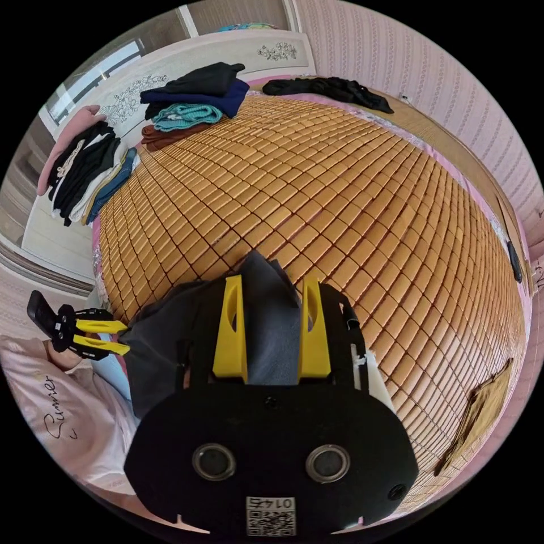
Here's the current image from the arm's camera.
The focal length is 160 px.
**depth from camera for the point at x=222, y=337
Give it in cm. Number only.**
7.1

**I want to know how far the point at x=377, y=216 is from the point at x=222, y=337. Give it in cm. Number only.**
24.0

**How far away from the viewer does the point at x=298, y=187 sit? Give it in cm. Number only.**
21.4

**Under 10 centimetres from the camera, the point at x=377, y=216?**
No

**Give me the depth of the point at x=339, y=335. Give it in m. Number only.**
0.071

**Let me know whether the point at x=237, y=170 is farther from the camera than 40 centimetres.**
No

